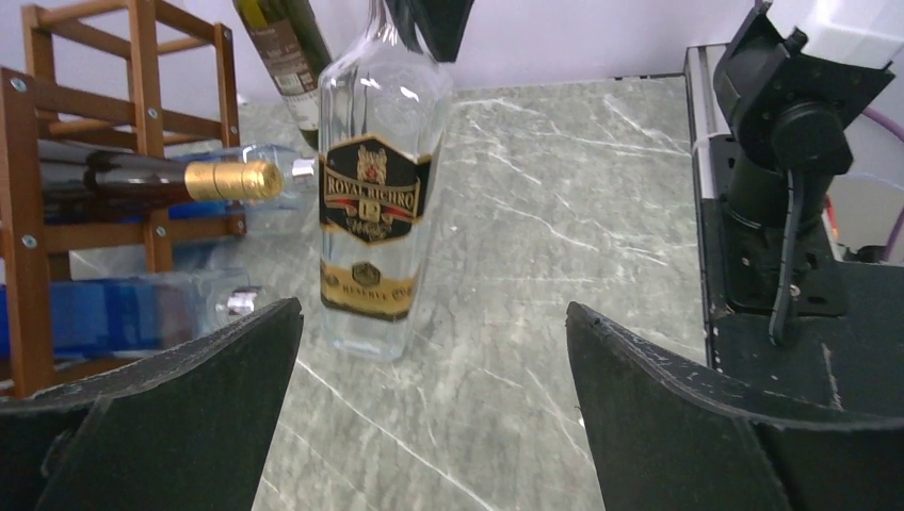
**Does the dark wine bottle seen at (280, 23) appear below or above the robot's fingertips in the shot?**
In the shot, the dark wine bottle seen at (280, 23) is above the robot's fingertips.

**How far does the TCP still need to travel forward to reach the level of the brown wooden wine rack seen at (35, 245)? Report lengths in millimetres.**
Around 117mm to go.

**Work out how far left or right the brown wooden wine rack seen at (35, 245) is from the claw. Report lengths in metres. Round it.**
0.28m to the left.

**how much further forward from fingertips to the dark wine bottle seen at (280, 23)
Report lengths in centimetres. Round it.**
Estimated 41cm.

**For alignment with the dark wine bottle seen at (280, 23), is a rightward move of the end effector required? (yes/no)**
No.

